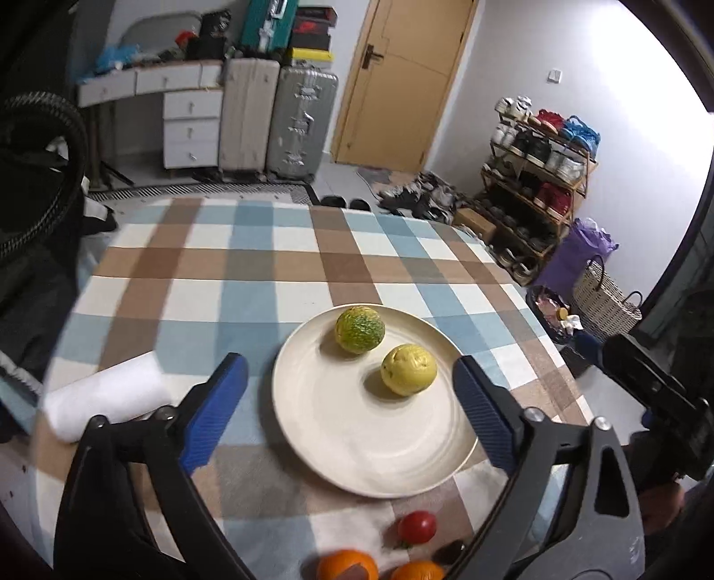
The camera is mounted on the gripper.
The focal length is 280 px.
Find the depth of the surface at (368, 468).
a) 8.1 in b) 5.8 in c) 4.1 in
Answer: a
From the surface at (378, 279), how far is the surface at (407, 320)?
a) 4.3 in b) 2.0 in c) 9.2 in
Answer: a
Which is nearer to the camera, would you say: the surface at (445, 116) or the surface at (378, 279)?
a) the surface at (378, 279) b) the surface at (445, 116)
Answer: a
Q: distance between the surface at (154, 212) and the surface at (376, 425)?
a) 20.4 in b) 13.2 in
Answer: a
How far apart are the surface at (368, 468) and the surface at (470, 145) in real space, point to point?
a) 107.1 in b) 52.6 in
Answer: a
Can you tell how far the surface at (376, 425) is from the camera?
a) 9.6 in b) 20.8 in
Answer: a
